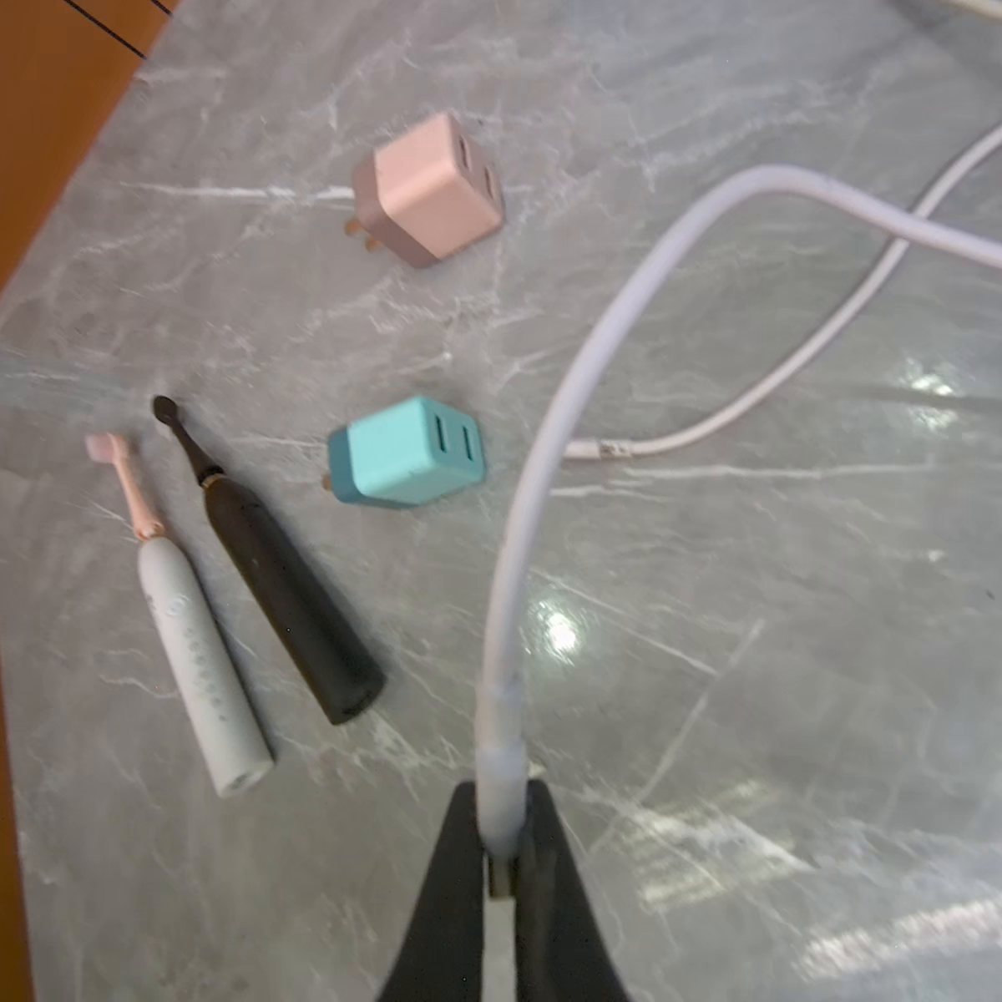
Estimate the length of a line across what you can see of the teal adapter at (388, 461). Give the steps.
Actual size: about 5.8 cm
Edge pixels: (329, 485), (477, 427)
Size in pixels = sqrt((477 - 329)^2 + (485 - 427)^2) = 159 px
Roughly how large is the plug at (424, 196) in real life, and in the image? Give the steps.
Actual size: about 5.4 cm
Edge pixels: (366, 232), (488, 158)
Size in pixels = sqrt((488 - 366)^2 + (232 - 158)^2) = 143 px
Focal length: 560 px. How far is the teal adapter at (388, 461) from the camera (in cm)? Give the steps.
Depth = focal length * actual size / size in pixels = 560 * 5.8 / 159 = 20.4 cm
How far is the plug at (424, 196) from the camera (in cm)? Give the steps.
Depth = focal length * actual size / size in pixels = 560 * 5.4 / 143 = 21.1 cm
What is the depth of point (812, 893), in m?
0.154
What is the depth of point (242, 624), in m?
0.284
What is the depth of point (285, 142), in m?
0.307
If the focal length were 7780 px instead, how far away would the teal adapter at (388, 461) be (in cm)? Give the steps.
Depth = focal length * actual size / size in pixels = 7780 * 5.8 / 159 = 283.8 cm
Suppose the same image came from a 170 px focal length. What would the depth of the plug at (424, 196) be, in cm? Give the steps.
Depth = focal length * actual size / size in pixels = 170 * 5.4 / 143 = 6.4 cm
